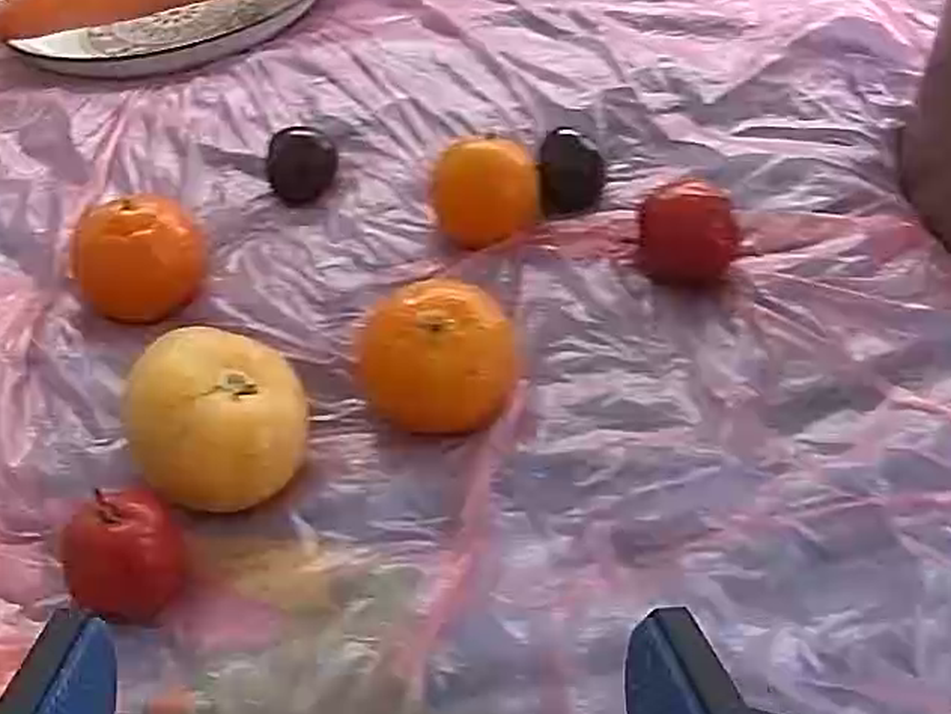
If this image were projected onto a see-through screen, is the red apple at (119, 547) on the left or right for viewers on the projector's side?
Left
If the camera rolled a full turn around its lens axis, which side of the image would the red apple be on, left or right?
Left
